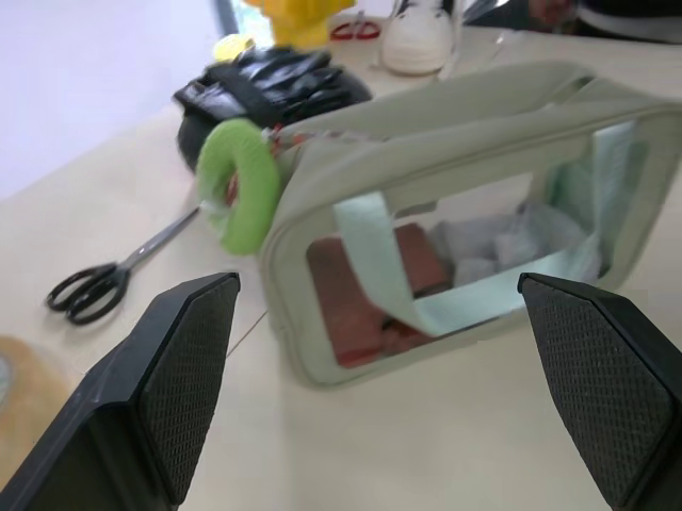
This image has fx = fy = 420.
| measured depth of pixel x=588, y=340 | 8 cm |
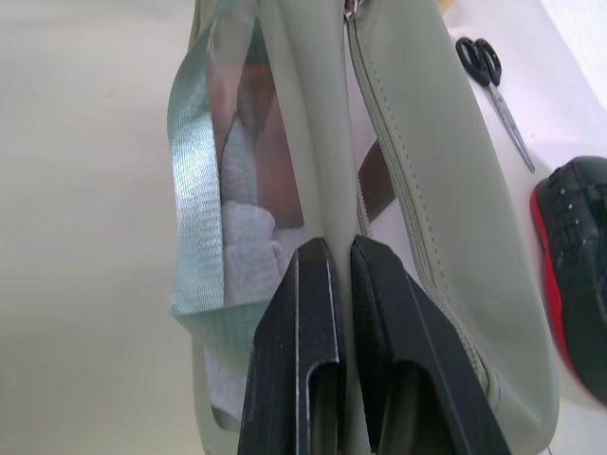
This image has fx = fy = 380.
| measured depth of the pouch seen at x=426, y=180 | 11 cm |
